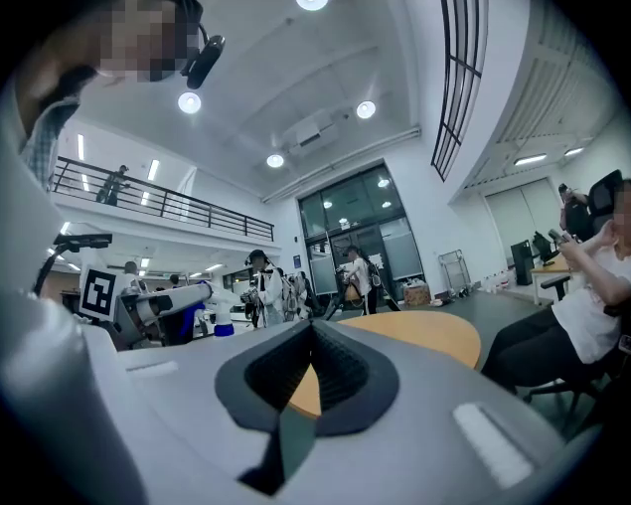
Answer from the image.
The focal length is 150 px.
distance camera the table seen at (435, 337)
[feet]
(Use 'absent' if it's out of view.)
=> 1.6 ft
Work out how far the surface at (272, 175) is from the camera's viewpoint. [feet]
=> 14.7 ft
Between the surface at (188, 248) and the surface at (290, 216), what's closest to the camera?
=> the surface at (188, 248)
